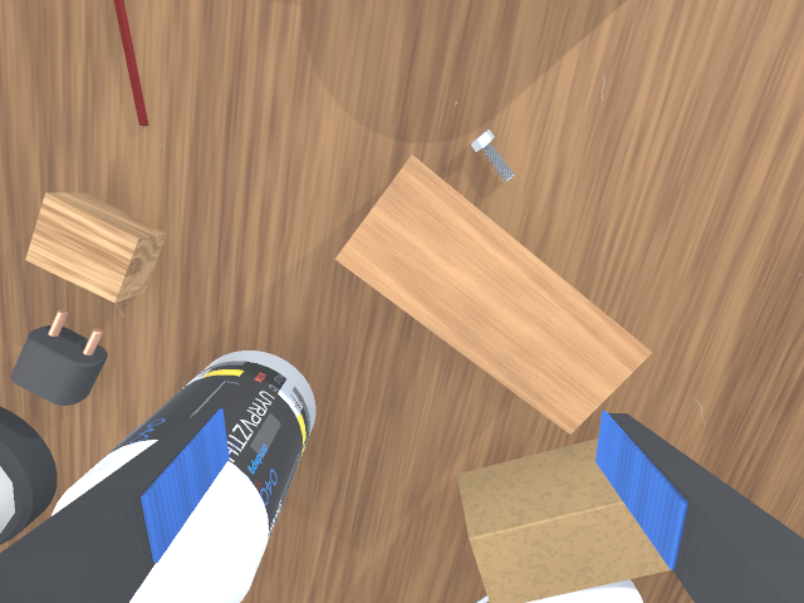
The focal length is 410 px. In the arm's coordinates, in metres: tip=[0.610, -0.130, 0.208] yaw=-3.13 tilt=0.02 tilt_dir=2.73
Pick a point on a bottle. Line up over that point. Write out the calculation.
Bottle: at (243, 489)
Spot straight below the gripper: (407, 314)
Offset right in the image ≈ -0.058 m
Offset up in the image ≈ -0.037 m
Image right, in the arm's axes = (cos(yaw), sin(yaw)) = (cos(-3.13), sin(-3.13)) = (-1.000, -0.012)
Image up, in the arm's axes = (-sin(yaw), cos(yaw)) = (0.012, -1.000)
Move = offset right * image right + offset up * image up = -0.058 * (-1.000, -0.012) + (-0.037) * (0.012, -1.000) = (0.058, 0.038) m
New position = tip + move = (0.610, -0.130) + (0.058, 0.038) = (0.668, -0.092) m
Distance to move = sqrt(0.058^2 + 0.038^2) = 0.069 m
Lined up already (within 0.02 m)? 0.069 >= 0.02, so no
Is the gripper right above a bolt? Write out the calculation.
Bolt: at (493, 155)
Spot straight below the gripper: (407, 314)
Offset right in the image ≈ 0.040 m
Offset up in the image ≈ 0.080 m
Image right, in the arm's axes = (cos(yaw), sin(yaw)) = (cos(-3.13), sin(-3.13)) = (-1.000, -0.012)
Image up, in the arm's axes = (-sin(yaw), cos(yaw)) = (0.012, -1.000)
Move = offset right * image right + offset up * image up = 0.040 * (-1.000, -0.012) + 0.080 * (0.012, -1.000) = (-0.039, -0.080) m
New position = tip + move = (0.610, -0.130) + (-0.039, -0.080) = (0.571, -0.210) m
Distance to move = sqrt((-0.039)^2 + (-0.080)^2) = 0.089 m
Lined up (within 0.02 m)? 0.089 >= 0.02, so no
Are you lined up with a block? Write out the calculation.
Block: at (490, 298)
Spot straight below the gripper: (407, 314)
Offset right in the image ≈ 0.031 m
Offset up in the image ≈ 0.023 m
Image right, in the arm's axes = (cos(yaw), sin(yaw)) = (cos(-3.13), sin(-3.13)) = (-1.000, -0.012)
Image up, in the arm's axes = (-sin(yaw), cos(yaw)) = (0.012, -1.000)
Move = offset right * image right + offset up * image up = 0.031 * (-1.000, -0.012) + 0.023 * (0.012, -1.000) = (-0.031, -0.023) m
New position = tip + move = (0.610, -0.130) + (-0.031, -0.023) = (0.579, -0.153) m
Distance to move = sqrt((-0.031)^2 + (-0.023)^2) = 0.039 m
Lined up (within 0.02 m)? 0.039 >= 0.02, so no
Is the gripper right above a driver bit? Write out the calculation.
Driver bit: at (131, 62)
Spot straight below the gripper: (407, 314)
Offset right in the image ≈ -0.126 m
Offset up in the image ≈ 0.120 m
Image right, in the arm's axes = (cos(yaw), sin(yaw)) = (cos(-3.13), sin(-3.13)) = (-1.000, -0.012)
Image up, in the arm's axes = (-sin(yaw), cos(yaw)) = (0.012, -1.000)
Move = offset right * image right + offset up * image up = -0.126 * (-1.000, -0.012) + 0.120 * (0.012, -1.000) = (0.127, -0.118) m
New position = tip + move = (0.610, -0.130) + (0.127, -0.118) = (0.737, -0.248) m
Distance to move = sqrt(0.127^2 + (-0.118)^2) = 0.173 m
Lined up (within 0.02 m)? 0.173 >= 0.02, so no
